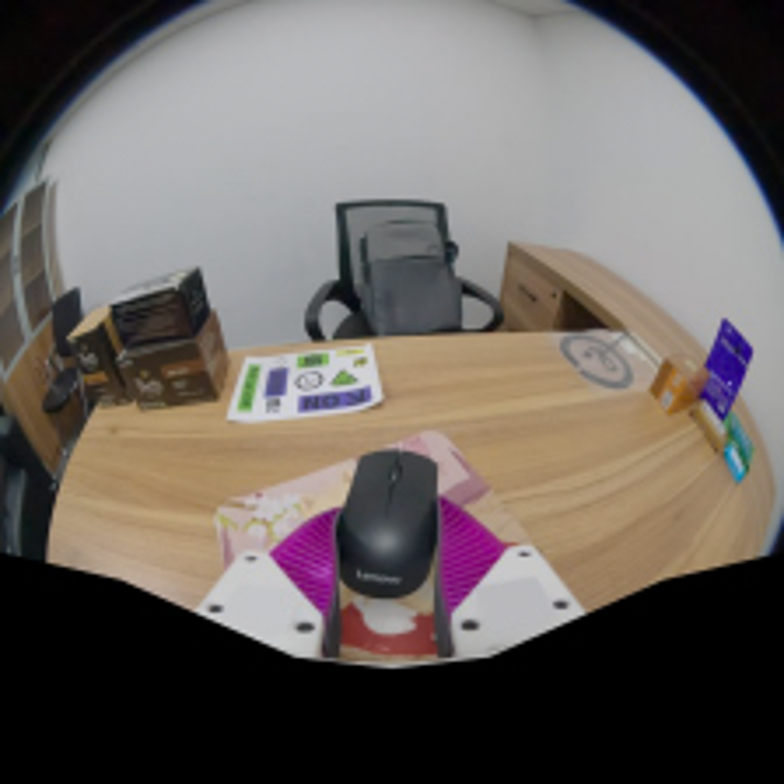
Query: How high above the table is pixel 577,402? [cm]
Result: It's 0.0cm up.
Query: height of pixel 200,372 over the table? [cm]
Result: Its height is 5.1cm.
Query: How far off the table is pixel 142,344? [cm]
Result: It's 10.1cm up.
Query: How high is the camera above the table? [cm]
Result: The camera is at 25.6cm.
